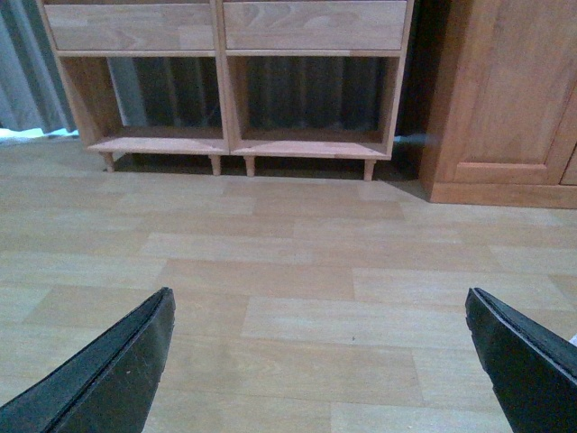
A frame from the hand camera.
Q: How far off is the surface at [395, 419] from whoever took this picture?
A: I'd say 591 mm.
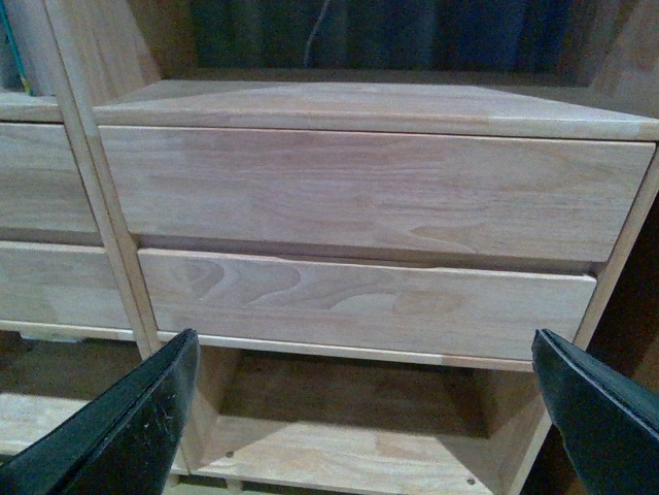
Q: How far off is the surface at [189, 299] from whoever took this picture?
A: I'd say 550 mm.
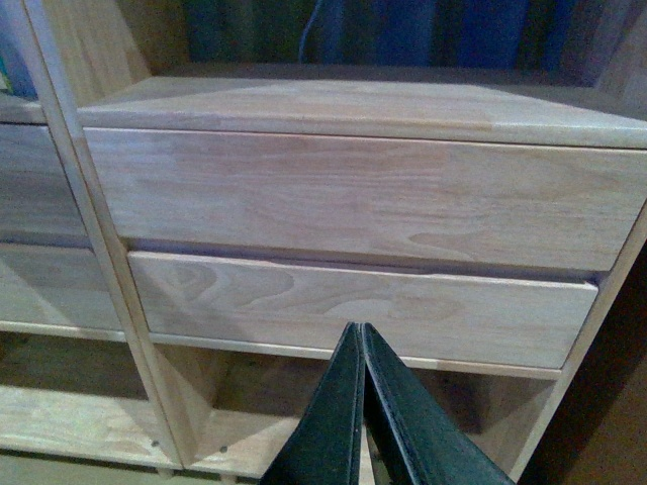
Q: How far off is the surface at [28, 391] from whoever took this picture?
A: I'd say 931 mm.
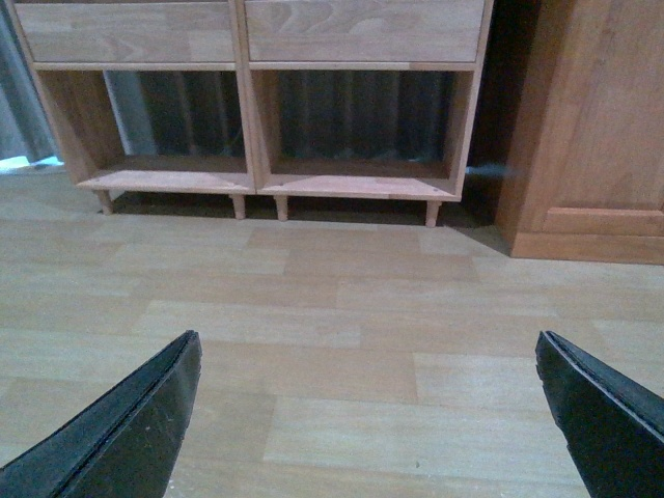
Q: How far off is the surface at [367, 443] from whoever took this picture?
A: I'd say 643 mm.
